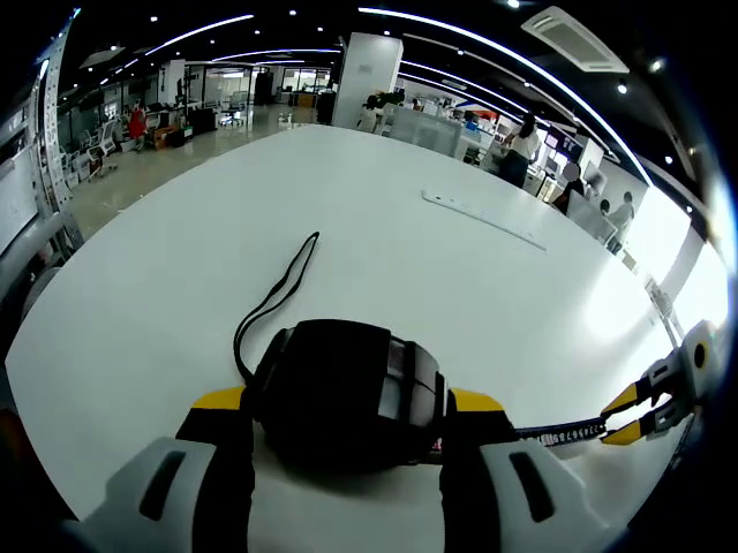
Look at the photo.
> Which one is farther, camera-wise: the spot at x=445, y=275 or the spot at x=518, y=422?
The spot at x=445, y=275.
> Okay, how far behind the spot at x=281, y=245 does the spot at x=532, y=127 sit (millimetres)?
1574 mm.
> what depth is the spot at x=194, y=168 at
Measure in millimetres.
368 mm.
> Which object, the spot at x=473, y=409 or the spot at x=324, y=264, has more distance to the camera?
The spot at x=324, y=264.
